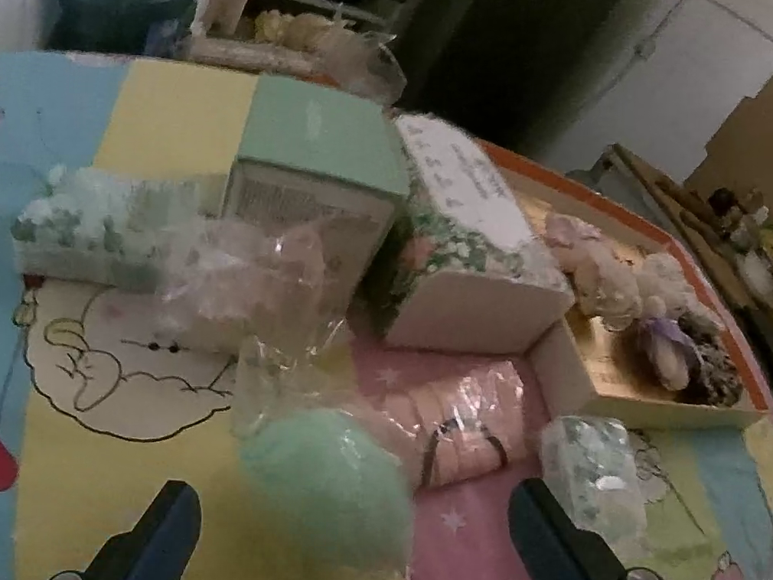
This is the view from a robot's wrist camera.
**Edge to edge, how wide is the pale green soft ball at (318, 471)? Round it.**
Roughly 4 centimetres

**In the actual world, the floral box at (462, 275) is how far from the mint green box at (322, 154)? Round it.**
Roughly 7 centimetres

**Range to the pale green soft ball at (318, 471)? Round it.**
Roughly 12 centimetres

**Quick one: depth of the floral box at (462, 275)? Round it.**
Roughly 17 centimetres

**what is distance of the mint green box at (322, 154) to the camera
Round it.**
Roughly 16 centimetres

